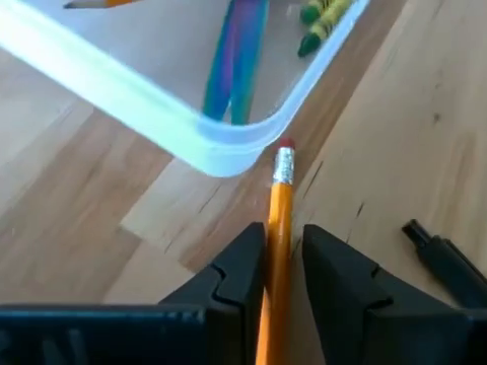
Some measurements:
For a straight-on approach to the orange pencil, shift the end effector 0.4 centimetres to the left and 1.7 centimetres up.
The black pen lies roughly 4.9 centimetres from the fingertips.
